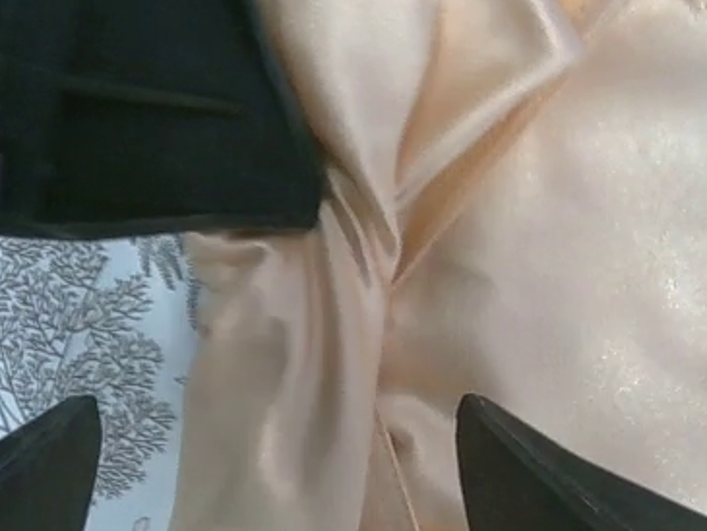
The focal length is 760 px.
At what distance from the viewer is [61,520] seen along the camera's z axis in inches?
4.62

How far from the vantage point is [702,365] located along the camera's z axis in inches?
7.36

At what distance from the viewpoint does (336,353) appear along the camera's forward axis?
6.85 inches

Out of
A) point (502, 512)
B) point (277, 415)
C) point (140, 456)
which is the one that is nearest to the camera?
point (502, 512)

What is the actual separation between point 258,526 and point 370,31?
11.2 cm

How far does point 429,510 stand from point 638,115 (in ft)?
0.355

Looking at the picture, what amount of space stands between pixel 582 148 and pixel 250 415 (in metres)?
0.102

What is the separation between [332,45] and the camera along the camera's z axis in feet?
0.510

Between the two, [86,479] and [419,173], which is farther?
[419,173]

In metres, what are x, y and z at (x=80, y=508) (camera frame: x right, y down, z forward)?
(-0.049, 0.043, 0.129)

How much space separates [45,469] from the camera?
0.110 meters

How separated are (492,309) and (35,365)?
0.121m

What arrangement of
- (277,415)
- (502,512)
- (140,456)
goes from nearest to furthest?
(502,512), (277,415), (140,456)

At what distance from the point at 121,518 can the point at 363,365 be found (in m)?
0.080

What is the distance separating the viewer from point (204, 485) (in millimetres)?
176

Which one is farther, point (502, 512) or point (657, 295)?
point (657, 295)

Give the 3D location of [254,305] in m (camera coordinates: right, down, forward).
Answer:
(-0.023, 0.009, 0.171)

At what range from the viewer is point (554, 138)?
19.1cm

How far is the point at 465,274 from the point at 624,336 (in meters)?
0.040

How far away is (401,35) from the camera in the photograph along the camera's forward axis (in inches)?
6.38

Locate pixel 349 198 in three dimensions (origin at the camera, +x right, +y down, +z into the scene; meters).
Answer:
(-0.001, -0.015, 0.171)

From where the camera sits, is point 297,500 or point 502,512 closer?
point 502,512

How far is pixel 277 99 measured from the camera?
5.83 inches
